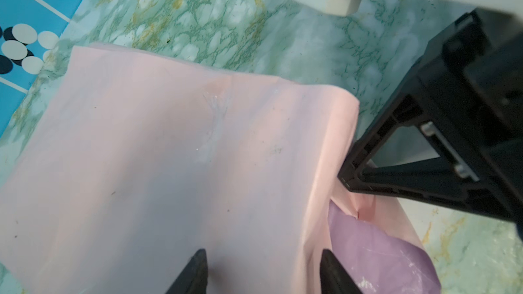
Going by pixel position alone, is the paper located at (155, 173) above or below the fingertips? In the photo, the paper located at (155, 173) is above the fingertips.
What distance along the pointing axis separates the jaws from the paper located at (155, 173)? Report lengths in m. I'd say 0.033 metres.
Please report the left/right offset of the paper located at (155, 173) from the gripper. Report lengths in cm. Estimate: 5.4 centimetres left.
